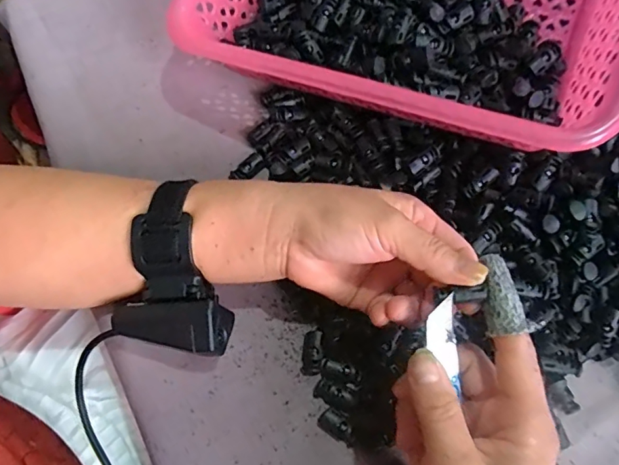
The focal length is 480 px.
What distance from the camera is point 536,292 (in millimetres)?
314

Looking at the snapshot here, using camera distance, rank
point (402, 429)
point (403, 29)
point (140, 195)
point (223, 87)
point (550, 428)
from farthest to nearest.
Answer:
1. point (223, 87)
2. point (403, 29)
3. point (140, 195)
4. point (402, 429)
5. point (550, 428)

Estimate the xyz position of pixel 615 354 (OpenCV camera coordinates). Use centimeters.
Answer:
(20.8, 8.3, 32.4)

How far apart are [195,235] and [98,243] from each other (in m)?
0.055

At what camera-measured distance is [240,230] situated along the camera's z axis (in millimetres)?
276

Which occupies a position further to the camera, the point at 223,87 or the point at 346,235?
the point at 223,87

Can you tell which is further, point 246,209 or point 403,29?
point 403,29

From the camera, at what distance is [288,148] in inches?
14.24

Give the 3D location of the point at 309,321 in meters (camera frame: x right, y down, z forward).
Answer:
(0.000, 0.062, 0.333)

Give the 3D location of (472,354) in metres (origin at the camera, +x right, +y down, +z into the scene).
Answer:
(0.089, 0.067, 0.261)

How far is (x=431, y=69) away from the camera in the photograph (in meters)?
0.312

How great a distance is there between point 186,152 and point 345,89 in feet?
0.473

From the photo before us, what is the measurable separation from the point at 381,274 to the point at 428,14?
192mm

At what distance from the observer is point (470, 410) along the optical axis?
0.844ft

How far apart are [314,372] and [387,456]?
6.9 centimetres

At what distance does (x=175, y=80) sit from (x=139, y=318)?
0.694ft

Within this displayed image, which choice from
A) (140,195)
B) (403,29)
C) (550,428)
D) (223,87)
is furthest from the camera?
(223,87)

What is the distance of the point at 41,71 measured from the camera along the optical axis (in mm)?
404

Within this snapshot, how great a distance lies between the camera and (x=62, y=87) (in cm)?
40.1

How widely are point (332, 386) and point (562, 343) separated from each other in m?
0.157

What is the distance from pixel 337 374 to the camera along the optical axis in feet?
1.037

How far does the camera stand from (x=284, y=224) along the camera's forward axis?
26.9cm

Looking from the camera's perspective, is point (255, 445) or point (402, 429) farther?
point (255, 445)
